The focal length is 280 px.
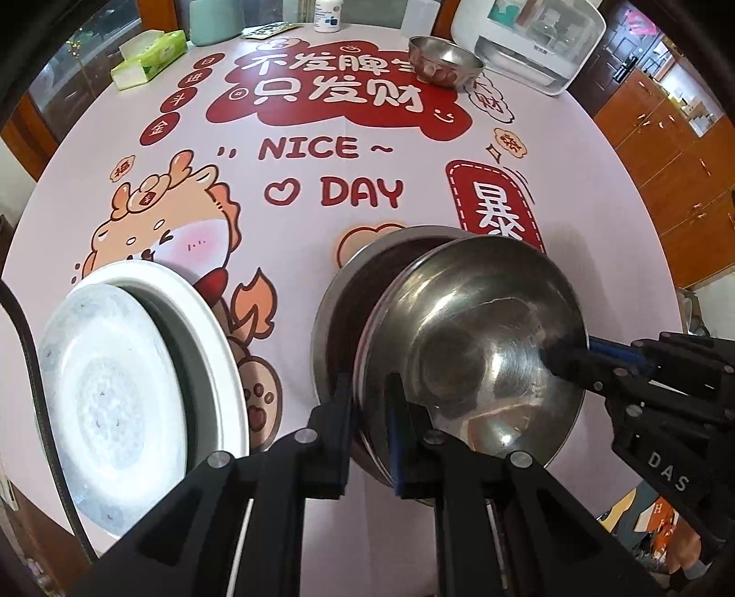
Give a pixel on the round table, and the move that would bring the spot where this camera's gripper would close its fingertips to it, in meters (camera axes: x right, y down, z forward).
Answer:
(321, 220), offset (-0.034, -0.104, 0.075)

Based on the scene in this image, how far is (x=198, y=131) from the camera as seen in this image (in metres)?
0.219

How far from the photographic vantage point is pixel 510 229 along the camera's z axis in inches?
9.17

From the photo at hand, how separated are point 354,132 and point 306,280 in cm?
16.5

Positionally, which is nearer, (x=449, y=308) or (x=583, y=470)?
(x=449, y=308)

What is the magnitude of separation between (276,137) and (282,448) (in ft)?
0.873

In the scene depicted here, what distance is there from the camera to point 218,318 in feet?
0.574

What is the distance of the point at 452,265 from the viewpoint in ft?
0.400

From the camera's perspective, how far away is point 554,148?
302mm

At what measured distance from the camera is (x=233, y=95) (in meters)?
0.241

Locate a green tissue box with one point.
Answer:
(147, 57)

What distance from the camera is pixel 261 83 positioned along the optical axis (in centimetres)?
25.3

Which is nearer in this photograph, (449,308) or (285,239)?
(449,308)

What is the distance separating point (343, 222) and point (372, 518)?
0.215 meters

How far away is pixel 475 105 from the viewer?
11.56 inches

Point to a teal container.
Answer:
(213, 20)

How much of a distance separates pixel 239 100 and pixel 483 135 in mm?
294

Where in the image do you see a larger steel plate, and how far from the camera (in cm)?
[340,294], 14.1 cm

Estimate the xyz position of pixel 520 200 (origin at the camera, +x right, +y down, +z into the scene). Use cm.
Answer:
(16.2, -11.6, 24.8)

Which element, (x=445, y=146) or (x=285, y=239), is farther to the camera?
(x=445, y=146)

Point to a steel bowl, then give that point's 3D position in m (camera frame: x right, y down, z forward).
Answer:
(486, 340), at (0.062, 0.015, 0.136)

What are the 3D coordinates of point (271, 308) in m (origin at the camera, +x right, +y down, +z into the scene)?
(-0.063, -0.002, 0.182)
